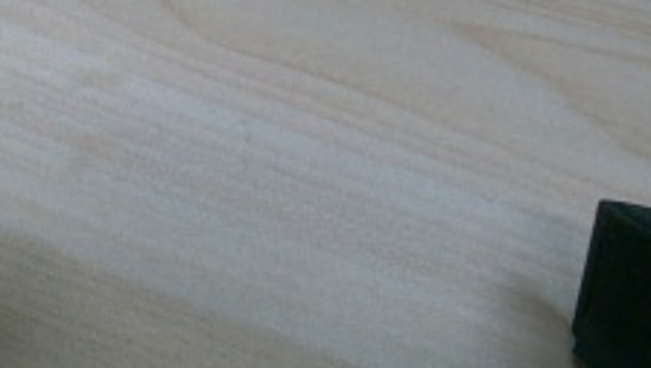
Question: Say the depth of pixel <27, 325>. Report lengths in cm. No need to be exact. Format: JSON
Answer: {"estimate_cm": 9}

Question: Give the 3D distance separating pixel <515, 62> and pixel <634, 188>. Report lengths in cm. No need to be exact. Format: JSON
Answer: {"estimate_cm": 3}

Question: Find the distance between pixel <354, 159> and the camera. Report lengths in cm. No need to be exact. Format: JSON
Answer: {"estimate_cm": 11}

